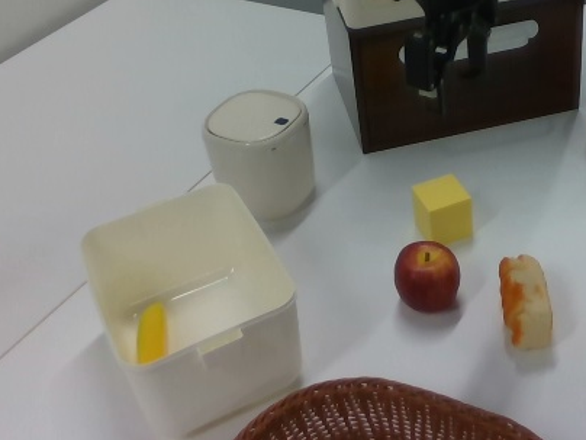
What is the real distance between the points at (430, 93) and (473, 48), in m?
0.099
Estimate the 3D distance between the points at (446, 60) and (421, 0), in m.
0.064
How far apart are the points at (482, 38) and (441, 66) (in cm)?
9.2
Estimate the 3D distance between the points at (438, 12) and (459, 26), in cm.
3.2
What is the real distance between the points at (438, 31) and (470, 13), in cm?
4.9
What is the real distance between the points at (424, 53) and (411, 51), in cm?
1.5
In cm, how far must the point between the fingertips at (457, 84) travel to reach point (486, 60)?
4.7
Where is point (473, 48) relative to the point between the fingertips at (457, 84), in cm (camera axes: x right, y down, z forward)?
1.9, -3.9, 1.8
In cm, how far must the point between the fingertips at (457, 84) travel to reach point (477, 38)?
5.5
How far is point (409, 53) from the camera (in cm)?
85.0
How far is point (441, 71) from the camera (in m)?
0.875
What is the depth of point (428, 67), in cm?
84.9
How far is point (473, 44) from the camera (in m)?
0.955
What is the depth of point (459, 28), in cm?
86.6
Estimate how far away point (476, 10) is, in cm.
88.8
